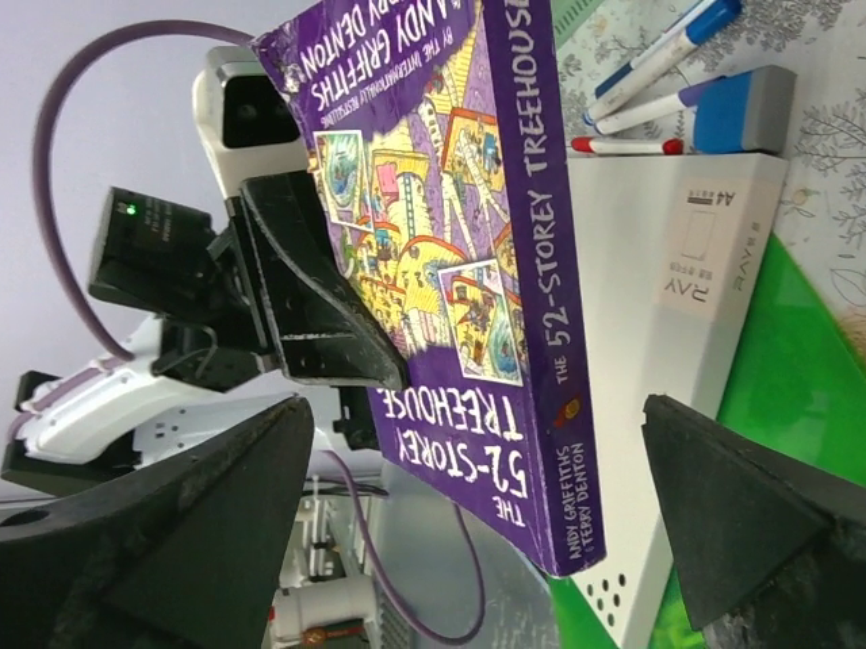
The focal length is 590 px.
[request] Which way is the purple book from the fingertips, left or right, and how far?
[reply] 1.8 centimetres left
[request] Which way is the green folder @ [815, 411] from the fingertips, left or right, and how far?
A) 17.0 centimetres right B) 17.0 centimetres left
[reply] A
[request] How much further along its pointing direction must the tool tip go to reach the level of the green folder @ [815, 411]?
A) 7.5 centimetres B) 5.4 centimetres
[reply] A
[request] Work out how far the purple book is from the camera's viewpoint.
A) 17.7 centimetres B) 29.6 centimetres
[reply] A
